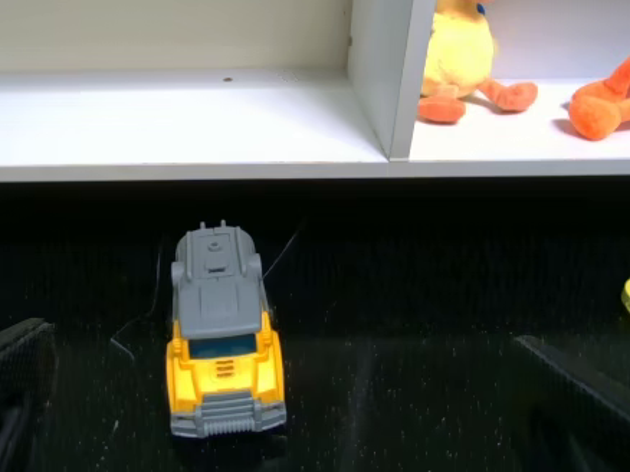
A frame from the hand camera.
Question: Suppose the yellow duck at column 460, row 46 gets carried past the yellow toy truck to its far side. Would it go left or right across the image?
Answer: left

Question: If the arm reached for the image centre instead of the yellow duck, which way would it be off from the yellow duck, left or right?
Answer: left

